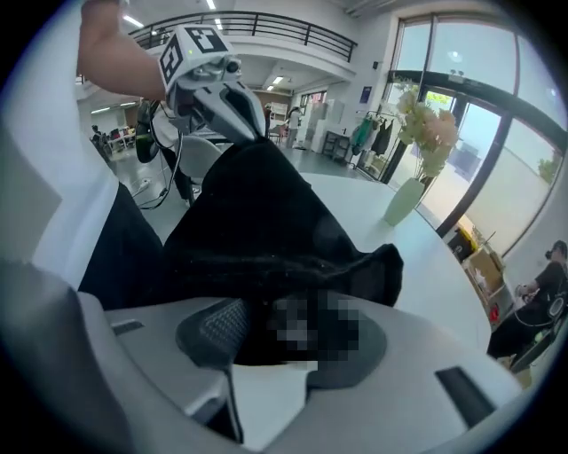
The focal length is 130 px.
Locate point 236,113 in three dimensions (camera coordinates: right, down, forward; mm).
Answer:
(-55, -135, 132)

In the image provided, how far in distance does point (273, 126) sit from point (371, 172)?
3369 mm

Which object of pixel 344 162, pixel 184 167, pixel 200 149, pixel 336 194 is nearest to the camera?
pixel 336 194

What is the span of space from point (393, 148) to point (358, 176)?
1002 millimetres

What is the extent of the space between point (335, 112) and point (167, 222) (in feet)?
14.542

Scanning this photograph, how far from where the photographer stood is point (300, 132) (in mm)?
4042

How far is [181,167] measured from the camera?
28.34 inches

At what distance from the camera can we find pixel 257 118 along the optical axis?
15.2 cm

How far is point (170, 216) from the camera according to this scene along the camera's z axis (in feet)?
3.881

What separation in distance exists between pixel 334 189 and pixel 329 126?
13.401ft

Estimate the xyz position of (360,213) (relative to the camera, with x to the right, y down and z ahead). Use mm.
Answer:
(197, -25, 306)

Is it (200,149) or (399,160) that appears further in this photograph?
(399,160)

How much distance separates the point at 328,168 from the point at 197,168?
2.818 m

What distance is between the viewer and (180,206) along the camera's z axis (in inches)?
51.30

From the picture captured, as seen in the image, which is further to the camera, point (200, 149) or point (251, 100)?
point (200, 149)

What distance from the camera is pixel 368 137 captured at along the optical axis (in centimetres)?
232.8

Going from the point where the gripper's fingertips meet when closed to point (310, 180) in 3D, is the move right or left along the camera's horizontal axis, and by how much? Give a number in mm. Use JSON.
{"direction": "right", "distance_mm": 93}

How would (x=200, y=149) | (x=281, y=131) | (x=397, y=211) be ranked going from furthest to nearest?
(x=281, y=131) > (x=200, y=149) > (x=397, y=211)

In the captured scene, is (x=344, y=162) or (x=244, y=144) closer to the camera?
(x=244, y=144)

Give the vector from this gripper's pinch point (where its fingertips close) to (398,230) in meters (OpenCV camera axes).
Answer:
(0.305, -0.033, 0.174)

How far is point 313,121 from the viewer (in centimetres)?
356.9

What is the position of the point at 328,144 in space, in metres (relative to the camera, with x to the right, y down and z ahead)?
(1.352, -2.257, 3.433)

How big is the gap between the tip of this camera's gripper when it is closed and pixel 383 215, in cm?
37.0

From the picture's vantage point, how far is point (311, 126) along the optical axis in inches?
143.97

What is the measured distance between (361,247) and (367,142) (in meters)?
3.327

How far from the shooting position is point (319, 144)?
11.906 ft
